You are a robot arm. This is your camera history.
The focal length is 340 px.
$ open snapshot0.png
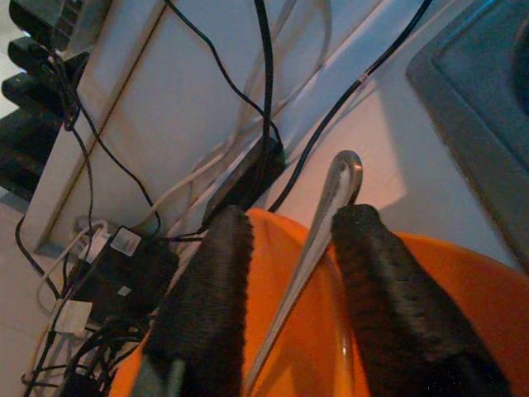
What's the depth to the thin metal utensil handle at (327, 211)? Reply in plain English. About 0.103 m.
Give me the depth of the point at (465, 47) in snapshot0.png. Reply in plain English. I'd say 0.225 m.
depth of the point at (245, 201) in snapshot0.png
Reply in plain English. The depth is 0.388 m.
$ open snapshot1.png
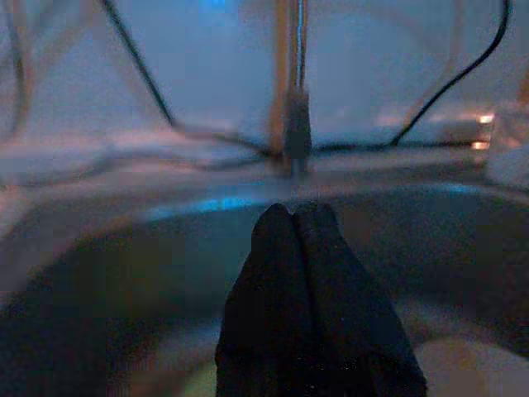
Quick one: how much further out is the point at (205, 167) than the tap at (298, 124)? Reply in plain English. Something like 0.060 m.
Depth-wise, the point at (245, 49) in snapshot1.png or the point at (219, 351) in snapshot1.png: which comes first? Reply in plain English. The point at (219, 351) in snapshot1.png, I think.
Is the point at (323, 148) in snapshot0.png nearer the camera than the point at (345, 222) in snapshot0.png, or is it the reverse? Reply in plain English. Closer: the point at (345, 222) in snapshot0.png
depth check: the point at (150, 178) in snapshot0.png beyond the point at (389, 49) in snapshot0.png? yes
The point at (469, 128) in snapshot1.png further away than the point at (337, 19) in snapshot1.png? yes
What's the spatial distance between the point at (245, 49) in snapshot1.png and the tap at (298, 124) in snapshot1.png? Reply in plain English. About 0.103 m, straight-line.
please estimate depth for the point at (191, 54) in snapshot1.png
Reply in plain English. Estimated at 0.335 m.
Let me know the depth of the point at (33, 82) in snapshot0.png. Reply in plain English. It's about 0.461 m away.
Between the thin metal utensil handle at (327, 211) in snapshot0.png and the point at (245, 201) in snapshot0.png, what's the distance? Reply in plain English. The distance is about 0.288 m.
